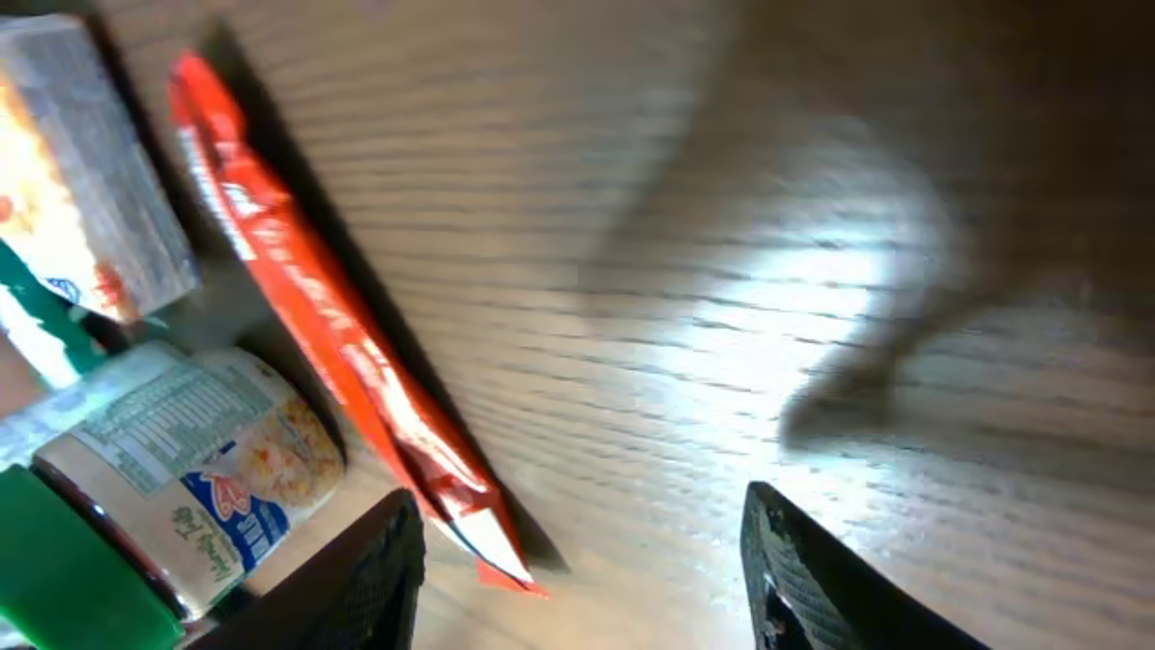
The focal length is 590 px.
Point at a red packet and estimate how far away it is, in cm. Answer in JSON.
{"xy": [394, 414], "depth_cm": 14.5}
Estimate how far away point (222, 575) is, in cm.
16.4
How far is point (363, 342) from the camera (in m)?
0.136
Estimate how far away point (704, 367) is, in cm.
10.0
